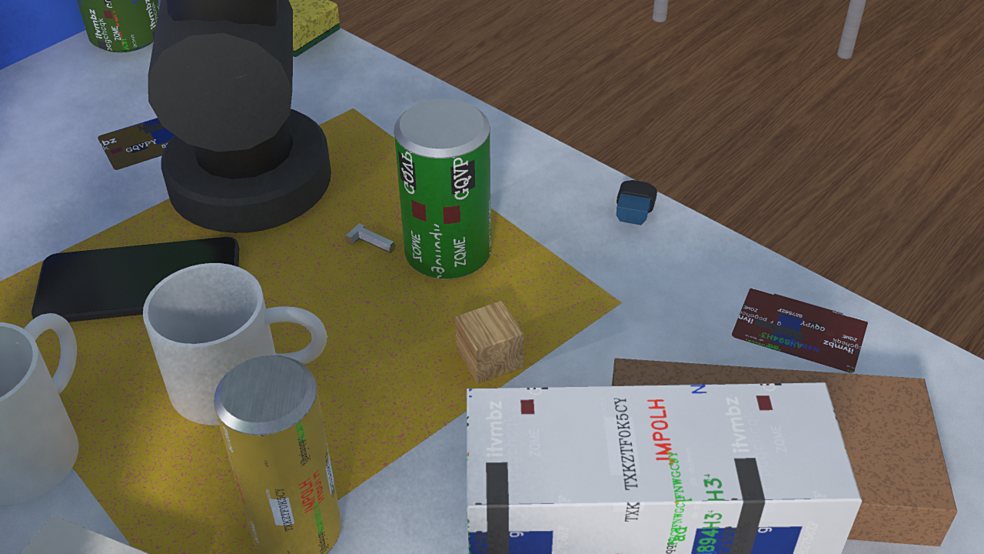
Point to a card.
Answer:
(801, 329)

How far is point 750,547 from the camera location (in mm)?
466

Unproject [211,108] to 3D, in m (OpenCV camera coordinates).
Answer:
(-0.201, -0.120, 0.781)

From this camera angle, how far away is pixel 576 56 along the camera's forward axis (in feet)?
7.15

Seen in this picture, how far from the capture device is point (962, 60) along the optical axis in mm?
2160

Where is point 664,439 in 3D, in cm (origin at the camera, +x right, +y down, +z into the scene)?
(7.3, 6.9, 46.5)

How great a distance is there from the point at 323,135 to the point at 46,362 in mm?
277

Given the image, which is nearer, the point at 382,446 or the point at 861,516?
the point at 861,516

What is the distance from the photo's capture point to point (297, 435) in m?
0.56

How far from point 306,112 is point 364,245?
0.19m

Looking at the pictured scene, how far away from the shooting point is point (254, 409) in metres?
0.56

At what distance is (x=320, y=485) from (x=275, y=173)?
1.064ft

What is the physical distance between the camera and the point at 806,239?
178.7 centimetres

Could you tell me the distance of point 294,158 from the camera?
866mm

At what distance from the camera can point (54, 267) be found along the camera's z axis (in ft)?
2.68

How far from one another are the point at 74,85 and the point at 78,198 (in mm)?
168

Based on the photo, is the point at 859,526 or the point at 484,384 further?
the point at 484,384

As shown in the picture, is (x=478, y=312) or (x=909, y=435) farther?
(x=478, y=312)

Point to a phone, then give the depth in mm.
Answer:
(119, 276), 809 mm
